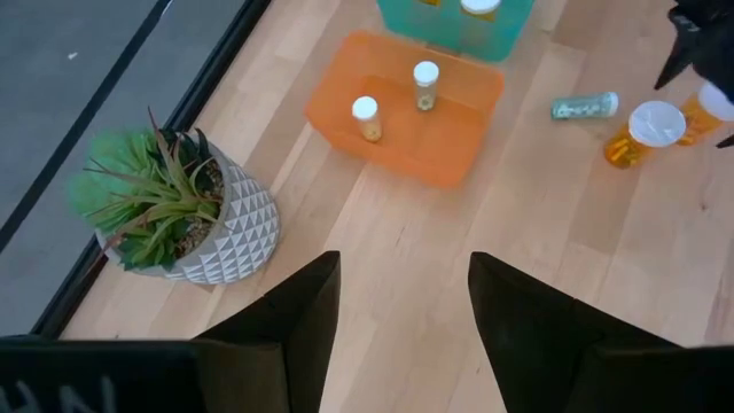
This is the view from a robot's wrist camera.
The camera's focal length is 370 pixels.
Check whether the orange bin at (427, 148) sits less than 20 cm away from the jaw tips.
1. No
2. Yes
1.
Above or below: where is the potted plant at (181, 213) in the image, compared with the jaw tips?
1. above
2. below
1.
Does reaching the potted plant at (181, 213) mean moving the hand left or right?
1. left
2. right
1.
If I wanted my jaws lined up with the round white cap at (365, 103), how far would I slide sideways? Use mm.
17 mm left.
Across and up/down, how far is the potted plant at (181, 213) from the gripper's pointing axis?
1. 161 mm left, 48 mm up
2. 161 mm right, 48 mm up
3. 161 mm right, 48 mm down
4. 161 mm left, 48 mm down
4.
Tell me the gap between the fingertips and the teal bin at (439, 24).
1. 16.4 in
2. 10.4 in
1.
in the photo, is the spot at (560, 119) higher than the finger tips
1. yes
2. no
1.
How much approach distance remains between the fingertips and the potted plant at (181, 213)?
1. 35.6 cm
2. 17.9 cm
2.
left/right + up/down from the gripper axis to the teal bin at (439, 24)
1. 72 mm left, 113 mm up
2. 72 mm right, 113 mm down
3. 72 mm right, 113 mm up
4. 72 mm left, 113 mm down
3.
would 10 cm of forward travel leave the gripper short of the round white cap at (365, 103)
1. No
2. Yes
2.
